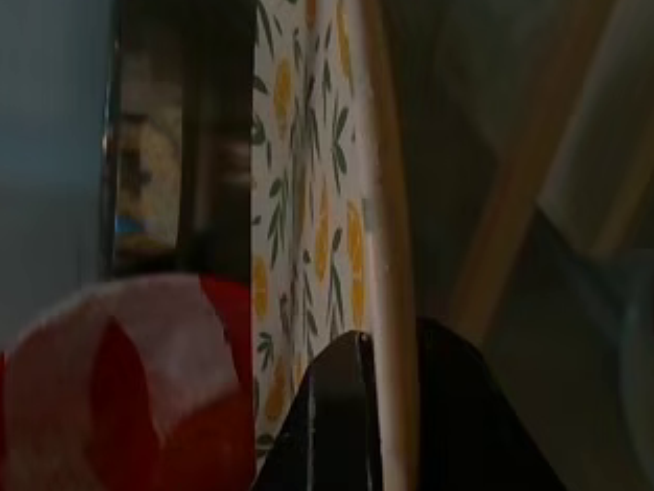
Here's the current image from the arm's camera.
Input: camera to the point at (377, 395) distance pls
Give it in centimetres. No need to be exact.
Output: 8
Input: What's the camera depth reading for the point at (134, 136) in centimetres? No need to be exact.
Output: 30
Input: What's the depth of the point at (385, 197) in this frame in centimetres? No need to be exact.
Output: 8
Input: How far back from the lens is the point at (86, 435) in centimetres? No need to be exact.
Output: 29
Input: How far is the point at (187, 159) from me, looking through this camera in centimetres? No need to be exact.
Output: 31
